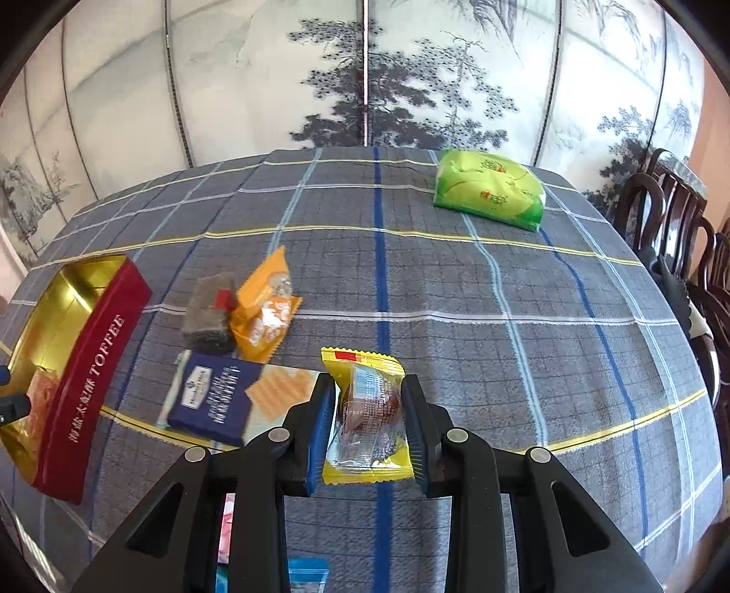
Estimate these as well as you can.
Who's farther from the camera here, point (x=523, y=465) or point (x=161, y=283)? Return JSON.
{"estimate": "point (x=161, y=283)"}

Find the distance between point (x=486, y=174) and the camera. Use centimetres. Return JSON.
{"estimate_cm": 27.8}

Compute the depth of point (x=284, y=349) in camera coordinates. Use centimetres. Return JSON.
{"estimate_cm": 19.0}

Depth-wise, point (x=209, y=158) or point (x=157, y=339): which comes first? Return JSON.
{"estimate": "point (x=157, y=339)"}

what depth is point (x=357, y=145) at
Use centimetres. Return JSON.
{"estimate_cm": 58.6}

